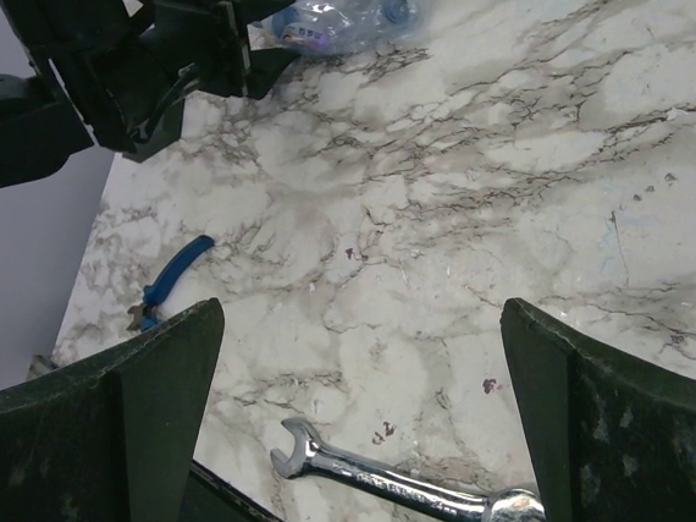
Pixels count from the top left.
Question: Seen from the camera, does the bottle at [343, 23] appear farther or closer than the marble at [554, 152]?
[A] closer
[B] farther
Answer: B

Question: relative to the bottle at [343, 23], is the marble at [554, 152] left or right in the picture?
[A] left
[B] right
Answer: B

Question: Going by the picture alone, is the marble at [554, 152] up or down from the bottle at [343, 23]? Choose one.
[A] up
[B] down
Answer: B

